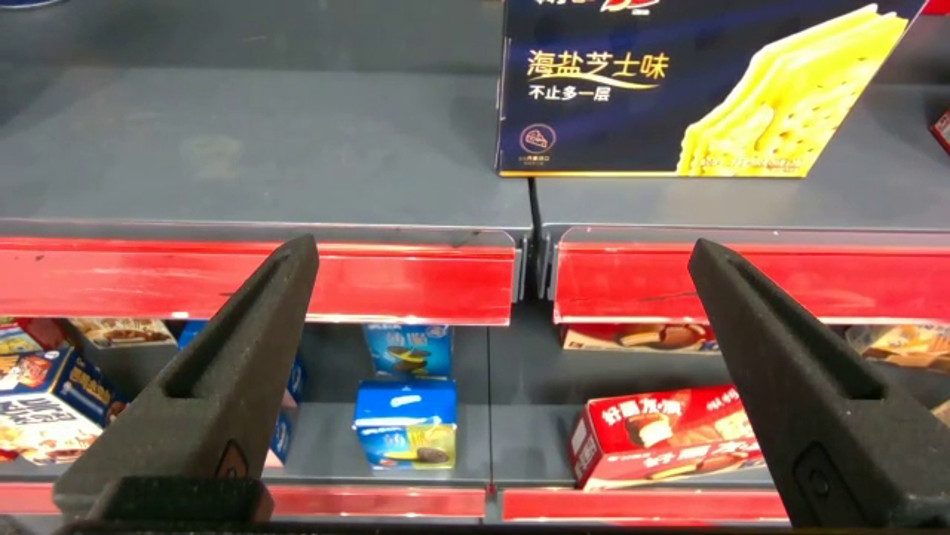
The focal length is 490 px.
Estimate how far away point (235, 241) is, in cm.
22.6
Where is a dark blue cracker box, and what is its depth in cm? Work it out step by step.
Pixel: (404, 418)
Endpoints: (354, 425), (456, 425)
Apparent span = 456 − 354 = 102 px
True span ≈ 9.3 cm
Distance from the camera = focal length × true span ÷ apparent span = 490 × 9.3 ÷ 102 = 44.7 cm
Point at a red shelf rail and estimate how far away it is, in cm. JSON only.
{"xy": [67, 277], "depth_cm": 22.5}
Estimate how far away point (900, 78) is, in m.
0.302
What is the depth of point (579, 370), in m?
0.616
